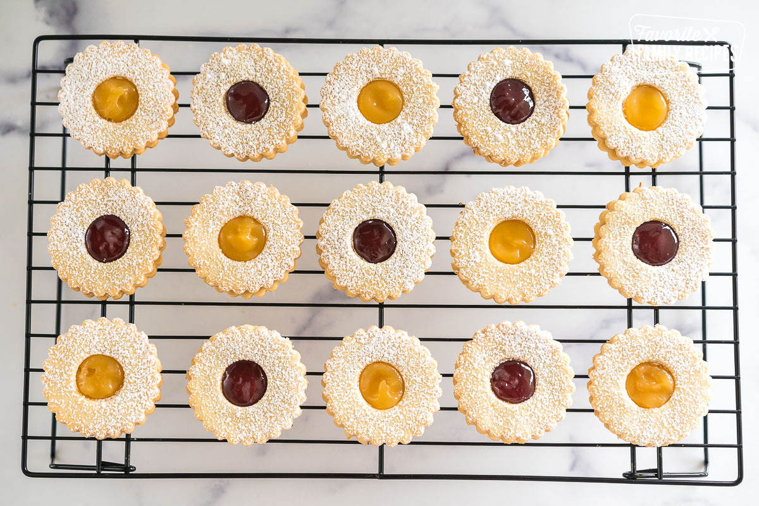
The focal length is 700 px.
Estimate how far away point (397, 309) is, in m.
0.423
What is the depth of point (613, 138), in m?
0.375
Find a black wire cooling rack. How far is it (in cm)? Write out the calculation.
Pixel: (324, 449)
Edge pixels: (26, 295), (733, 322)
Size in pixels = sqrt((733 - 26)^2 + (322 - 295)^2) = 708 px
Actual size: about 42.1 cm
Depth = focal length * actual size / size in pixels = 700 * 42.1 / 708 = 41.6 cm
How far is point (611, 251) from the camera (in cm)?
37.2
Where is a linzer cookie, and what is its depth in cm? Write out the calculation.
Pixel: (649, 385)
Edge pixels: (593, 362), (707, 410)
Size in pixels = sqrt((707 - 593)^2 + (410 - 362)^2) = 124 px
Actual size: about 6.5 cm
Depth = focal length * actual size / size in pixels = 700 * 6.5 / 124 = 36.7 cm
